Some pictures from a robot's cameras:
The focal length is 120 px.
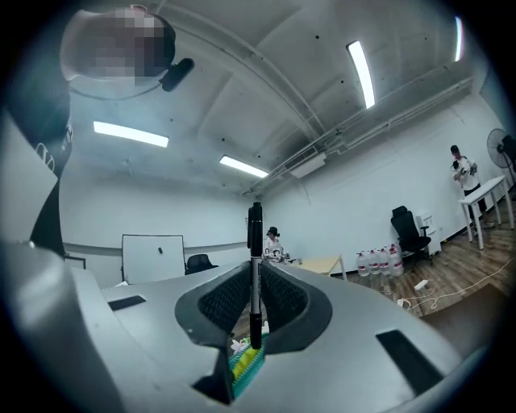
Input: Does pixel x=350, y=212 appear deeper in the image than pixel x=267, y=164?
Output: no
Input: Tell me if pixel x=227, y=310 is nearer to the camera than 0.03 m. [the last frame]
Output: no
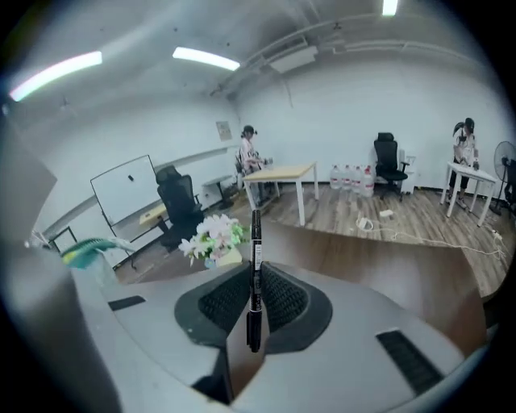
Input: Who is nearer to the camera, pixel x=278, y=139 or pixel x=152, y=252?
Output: Pixel x=152, y=252 is closer.
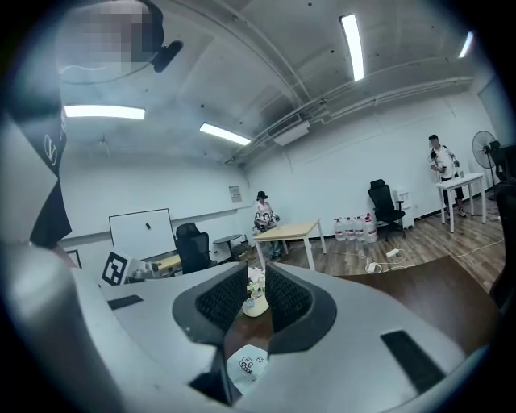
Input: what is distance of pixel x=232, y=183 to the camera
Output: 4.03 m or so.
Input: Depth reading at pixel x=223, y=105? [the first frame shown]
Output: It's about 1.77 m away.
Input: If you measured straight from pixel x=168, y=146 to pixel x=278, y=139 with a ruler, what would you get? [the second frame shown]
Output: Looks like 2.72 m.
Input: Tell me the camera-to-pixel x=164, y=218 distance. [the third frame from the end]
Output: Estimated at 2.33 m.
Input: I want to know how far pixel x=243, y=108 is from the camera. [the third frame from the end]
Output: It's about 1.90 m away.
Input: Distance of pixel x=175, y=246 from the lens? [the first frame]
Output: 2.13 m.
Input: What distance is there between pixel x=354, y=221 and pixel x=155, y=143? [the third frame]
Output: Somewhere around 4.89 m.
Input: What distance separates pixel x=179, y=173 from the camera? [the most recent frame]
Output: Close to 2.77 m.
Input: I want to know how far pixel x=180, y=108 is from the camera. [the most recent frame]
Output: I'd estimate 1.75 m.
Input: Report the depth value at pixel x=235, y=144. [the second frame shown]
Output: Roughly 3.55 m.
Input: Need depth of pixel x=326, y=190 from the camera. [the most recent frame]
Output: Depth: 2.86 m.
